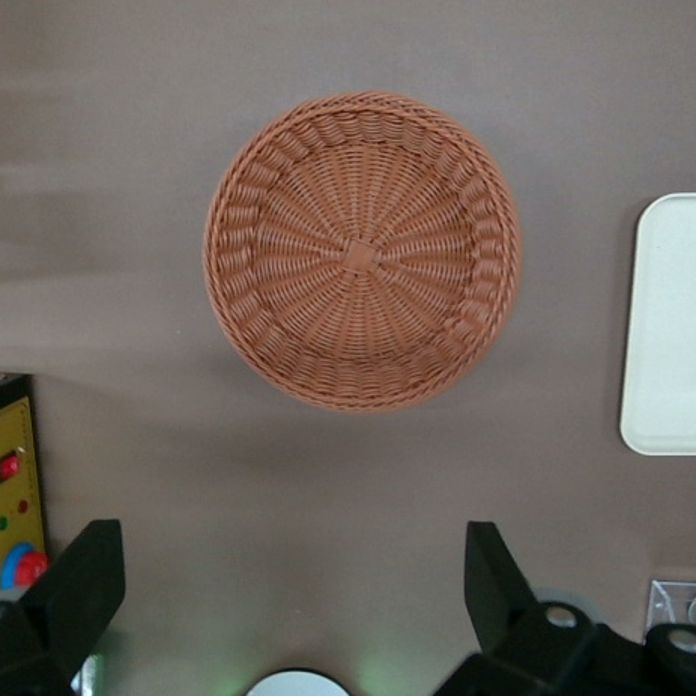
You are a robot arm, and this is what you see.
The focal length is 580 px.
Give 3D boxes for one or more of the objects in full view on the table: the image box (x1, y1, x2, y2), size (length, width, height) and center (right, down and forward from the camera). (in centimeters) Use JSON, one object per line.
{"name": "round wicker basket", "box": [204, 92, 520, 412], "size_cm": [28.3, 28.1, 6.1], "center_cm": [1.2, -8.6, 56.1]}

